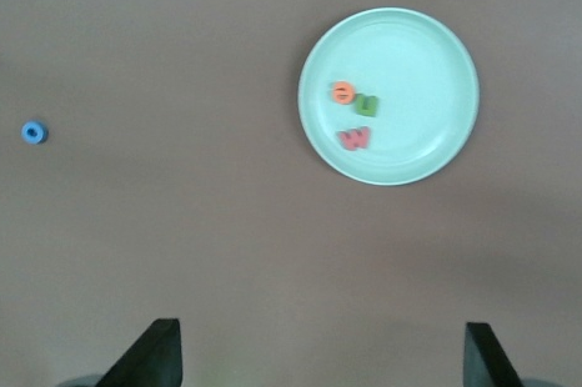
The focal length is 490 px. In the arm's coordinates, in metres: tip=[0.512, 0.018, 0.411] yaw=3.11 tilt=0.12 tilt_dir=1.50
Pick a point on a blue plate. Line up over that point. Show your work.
Blue plate: pixel (396, 55)
Going straight down, the gripper lands at: (347, 125)
Error right in the picture ≈ 0.057 m
Error up in the picture ≈ 0.080 m
Picture right, in the arm's axes = (cos(yaw), sin(yaw)) = (cos(3.11), sin(3.11)) = (-1.000, 0.032)
Picture up, in the arm's axes = (-sin(yaw), cos(yaw)) = (-0.032, -1.000)
Move = error right × picture right + error up × picture up = 0.057 × (-1.000, 0.032) + 0.080 × (-0.032, -1.000) = (-0.060, -0.078) m
Target = tip + move = (0.512, 0.018) + (-0.060, -0.078) = (0.452, -0.060) m
Length of the move = √((-0.060)² + (-0.078)²) = 0.098 m
Lined up to begin with (within 0.02 m)? 0.098 ≥ 0.02, so no
